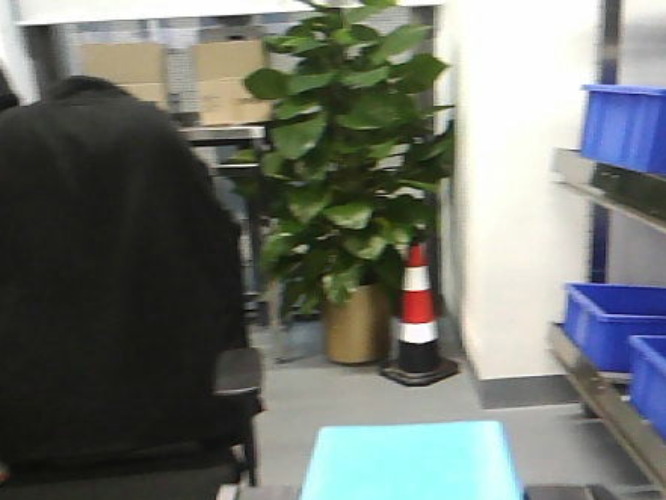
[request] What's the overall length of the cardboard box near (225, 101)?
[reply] about 22 cm
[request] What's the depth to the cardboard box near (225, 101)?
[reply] about 265 cm
